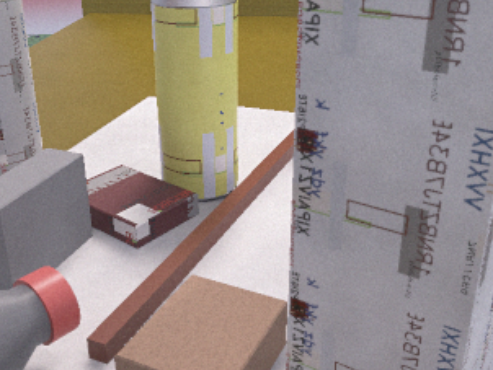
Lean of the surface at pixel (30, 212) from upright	0 degrees
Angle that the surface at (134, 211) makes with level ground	0 degrees
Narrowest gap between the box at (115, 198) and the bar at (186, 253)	0.6 in
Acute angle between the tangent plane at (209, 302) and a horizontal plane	0 degrees
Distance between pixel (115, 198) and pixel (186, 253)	3.0 in
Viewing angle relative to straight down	64 degrees
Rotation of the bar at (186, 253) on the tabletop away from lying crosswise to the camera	67 degrees
